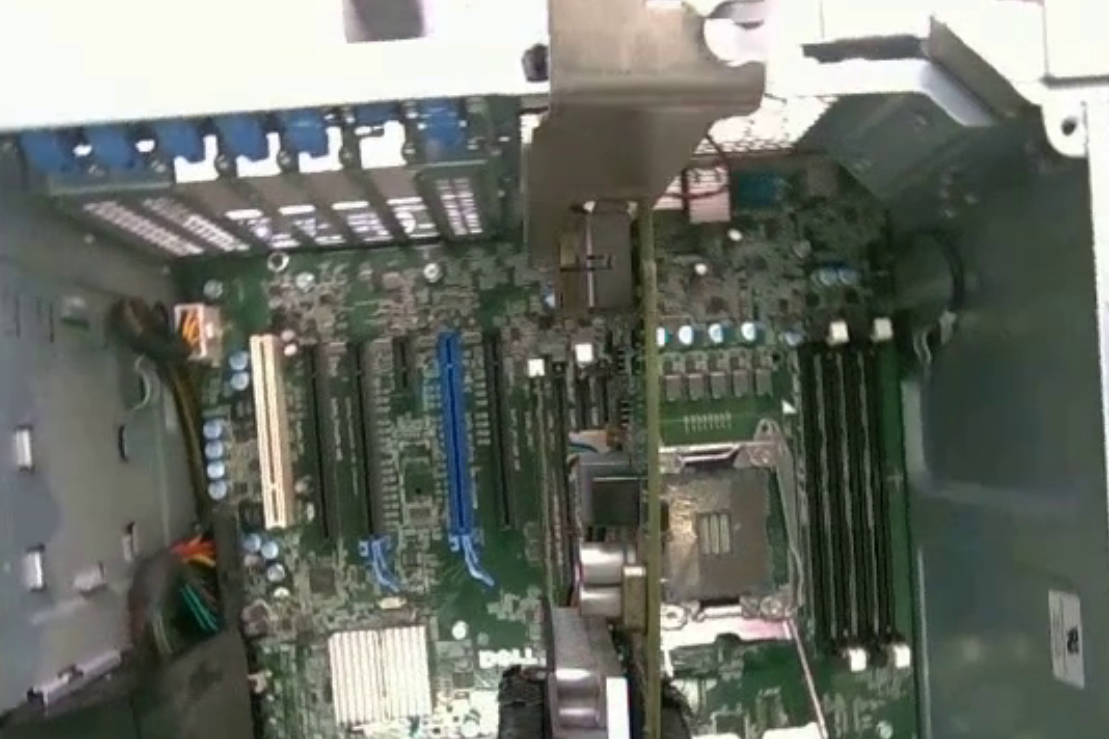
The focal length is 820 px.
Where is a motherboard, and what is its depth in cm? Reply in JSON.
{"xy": [420, 426], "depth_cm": 37.5}
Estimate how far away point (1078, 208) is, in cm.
23.6
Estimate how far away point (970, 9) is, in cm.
23.2
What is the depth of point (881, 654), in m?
0.365
